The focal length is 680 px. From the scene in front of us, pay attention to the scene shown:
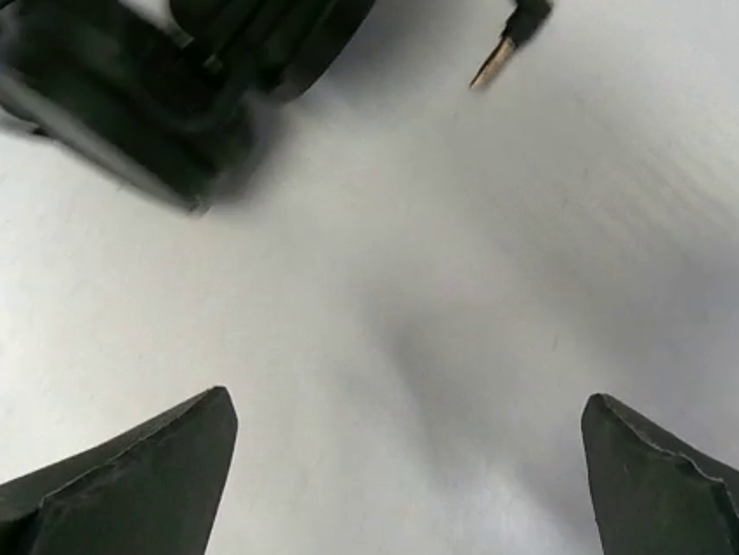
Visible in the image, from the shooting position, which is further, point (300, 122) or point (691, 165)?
point (300, 122)

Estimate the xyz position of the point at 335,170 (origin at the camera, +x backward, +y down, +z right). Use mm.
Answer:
(-205, -31, -9)

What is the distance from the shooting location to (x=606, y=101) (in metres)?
0.171

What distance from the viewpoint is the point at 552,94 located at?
0.177 meters

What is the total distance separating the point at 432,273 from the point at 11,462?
185mm

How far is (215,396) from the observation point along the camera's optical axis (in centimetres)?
14.5

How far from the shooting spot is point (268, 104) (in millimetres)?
215

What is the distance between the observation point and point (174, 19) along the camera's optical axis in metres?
0.182

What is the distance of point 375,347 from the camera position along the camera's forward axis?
20.0 cm

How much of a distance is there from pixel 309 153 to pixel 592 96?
0.273ft

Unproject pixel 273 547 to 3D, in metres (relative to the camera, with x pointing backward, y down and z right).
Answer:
(-0.216, 0.087, -0.031)

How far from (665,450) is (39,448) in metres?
0.234

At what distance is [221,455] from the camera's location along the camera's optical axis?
0.145m

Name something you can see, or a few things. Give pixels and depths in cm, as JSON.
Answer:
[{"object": "headphones", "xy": [143, 82], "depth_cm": 17.5}]

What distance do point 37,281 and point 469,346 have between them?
0.165 metres

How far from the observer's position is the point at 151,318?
0.236 m

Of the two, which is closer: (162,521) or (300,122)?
(162,521)

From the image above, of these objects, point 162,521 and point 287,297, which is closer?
point 162,521
